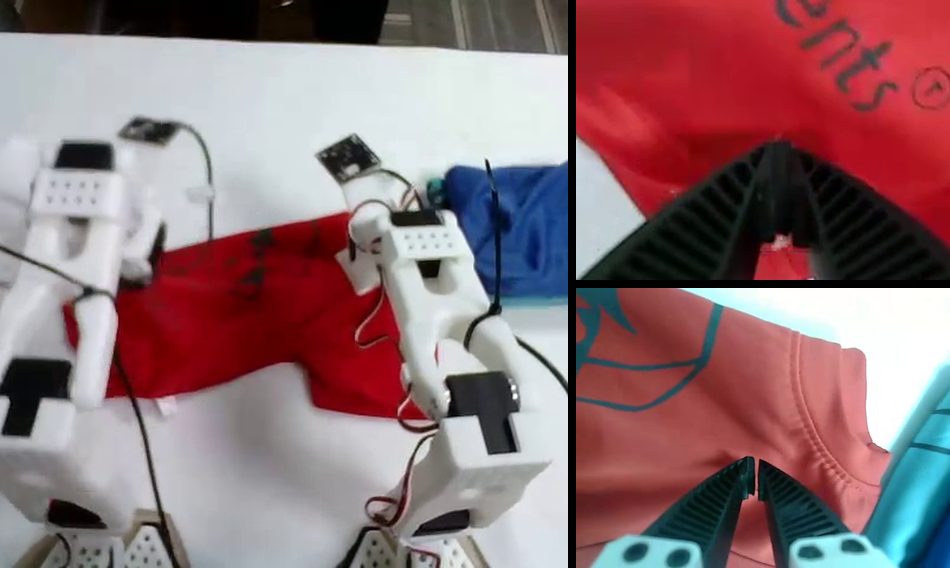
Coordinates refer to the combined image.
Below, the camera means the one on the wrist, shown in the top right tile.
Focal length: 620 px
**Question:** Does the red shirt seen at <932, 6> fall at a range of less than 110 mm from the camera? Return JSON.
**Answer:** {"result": false}

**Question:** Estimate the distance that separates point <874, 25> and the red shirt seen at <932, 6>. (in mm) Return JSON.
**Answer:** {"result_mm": 16}

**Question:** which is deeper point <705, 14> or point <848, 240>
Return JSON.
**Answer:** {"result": "point <705, 14>"}

